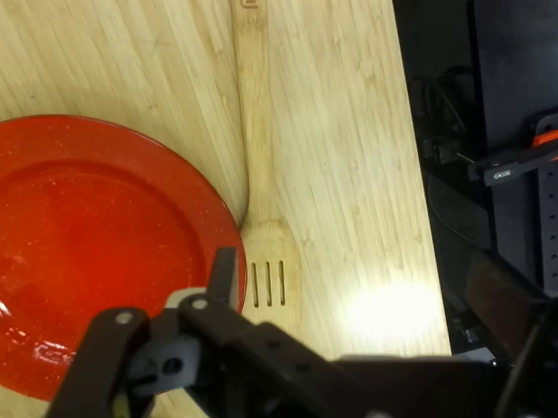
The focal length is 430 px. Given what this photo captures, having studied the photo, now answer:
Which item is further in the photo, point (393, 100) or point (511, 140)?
point (511, 140)

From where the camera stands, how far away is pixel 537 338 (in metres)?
0.09

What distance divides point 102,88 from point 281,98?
0.422 feet

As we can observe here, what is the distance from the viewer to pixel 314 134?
1.078ft

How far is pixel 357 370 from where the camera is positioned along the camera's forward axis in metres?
0.09

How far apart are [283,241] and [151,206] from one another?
0.362 ft

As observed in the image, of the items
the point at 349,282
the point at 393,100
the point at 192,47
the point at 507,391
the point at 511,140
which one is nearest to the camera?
the point at 507,391

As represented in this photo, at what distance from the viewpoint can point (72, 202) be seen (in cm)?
33.2

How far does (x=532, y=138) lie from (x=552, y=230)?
0.373 feet

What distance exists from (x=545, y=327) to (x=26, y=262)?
366 millimetres

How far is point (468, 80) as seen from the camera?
458 mm

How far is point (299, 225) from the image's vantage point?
35.7cm

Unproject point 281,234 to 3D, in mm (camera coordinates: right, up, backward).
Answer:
(2, -21, -353)

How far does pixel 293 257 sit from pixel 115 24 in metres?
0.22

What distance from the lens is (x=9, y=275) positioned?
13.76 inches

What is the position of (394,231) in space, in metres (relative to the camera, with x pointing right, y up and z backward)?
(0.099, -0.019, -0.366)

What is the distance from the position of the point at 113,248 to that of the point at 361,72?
0.24m

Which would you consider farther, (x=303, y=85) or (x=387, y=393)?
(x=303, y=85)

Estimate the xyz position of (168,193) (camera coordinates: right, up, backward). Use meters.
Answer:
(-0.085, 0.012, -0.325)

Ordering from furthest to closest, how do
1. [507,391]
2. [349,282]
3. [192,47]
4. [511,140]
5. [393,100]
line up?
[511,140] > [349,282] > [393,100] > [192,47] > [507,391]

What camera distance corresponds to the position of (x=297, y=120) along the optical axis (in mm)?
323

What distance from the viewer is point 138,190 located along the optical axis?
0.33 meters
